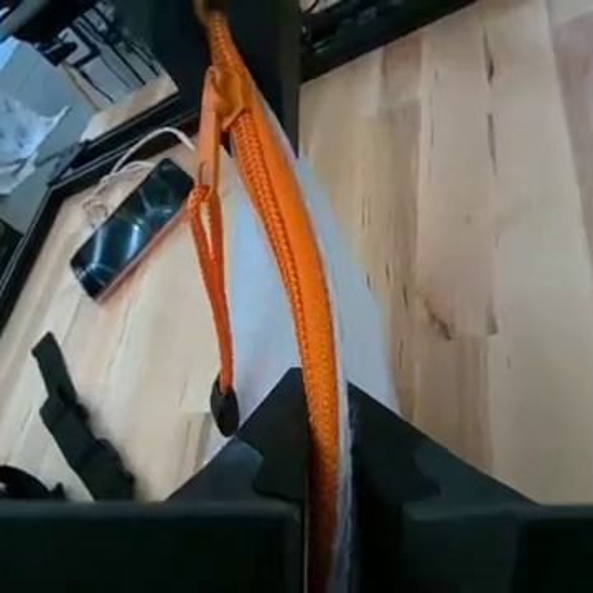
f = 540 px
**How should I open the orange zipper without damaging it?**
Hold the fabric steady and pull the cord on the slider gently along the line of the teeth.

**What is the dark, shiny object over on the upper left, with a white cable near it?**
A phone

**Find the distance between the strap at <74, 419> and the camera. Give it in cm. Number only.**
41.1

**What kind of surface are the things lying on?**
They are lying on a light-coloured wooden surface with visible grain and a few darker marks.

